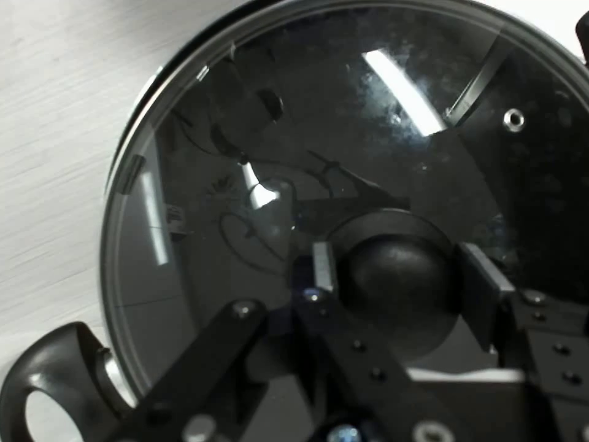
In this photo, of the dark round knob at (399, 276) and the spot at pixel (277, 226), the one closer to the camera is the dark round knob at (399, 276).
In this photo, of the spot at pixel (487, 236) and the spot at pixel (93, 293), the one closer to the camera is the spot at pixel (487, 236).
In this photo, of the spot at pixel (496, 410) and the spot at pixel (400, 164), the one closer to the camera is the spot at pixel (496, 410).
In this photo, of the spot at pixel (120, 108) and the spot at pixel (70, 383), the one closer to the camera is the spot at pixel (70, 383).
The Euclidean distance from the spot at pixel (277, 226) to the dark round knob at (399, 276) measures 66 mm.
